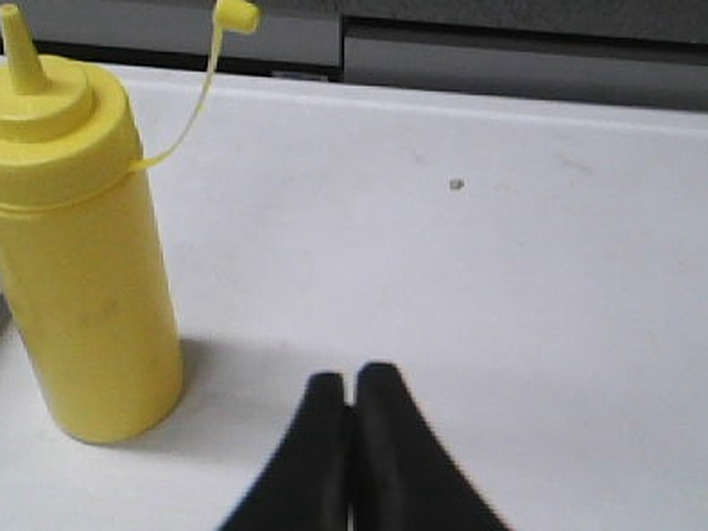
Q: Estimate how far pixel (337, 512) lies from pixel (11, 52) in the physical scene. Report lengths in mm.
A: approximately 238 mm
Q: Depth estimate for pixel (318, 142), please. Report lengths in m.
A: approximately 0.543 m
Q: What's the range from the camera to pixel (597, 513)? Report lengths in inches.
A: approximately 14.9 in
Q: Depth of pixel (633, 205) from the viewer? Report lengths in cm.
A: approximately 50.6 cm
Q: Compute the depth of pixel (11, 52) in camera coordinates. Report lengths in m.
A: approximately 0.275 m
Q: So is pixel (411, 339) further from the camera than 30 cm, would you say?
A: yes
